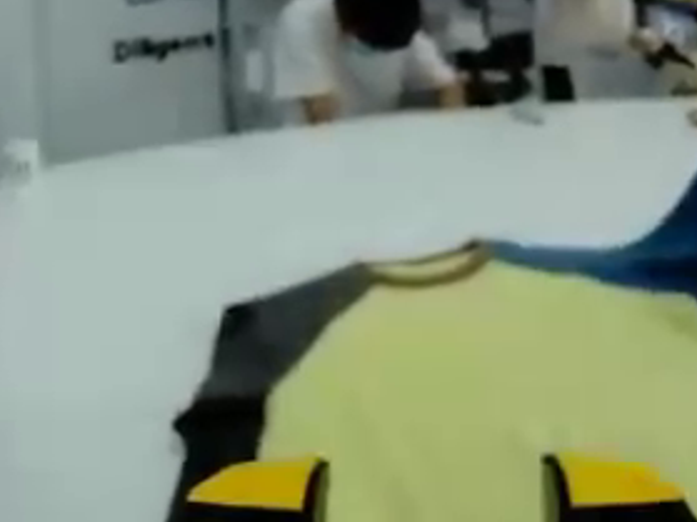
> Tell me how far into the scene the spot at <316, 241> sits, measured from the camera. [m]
0.59 m
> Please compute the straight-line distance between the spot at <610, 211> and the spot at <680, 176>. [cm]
24 cm
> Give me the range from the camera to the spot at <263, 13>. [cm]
250 cm
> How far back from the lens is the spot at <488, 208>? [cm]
65 cm
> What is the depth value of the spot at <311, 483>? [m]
0.10 m
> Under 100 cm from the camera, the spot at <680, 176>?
yes
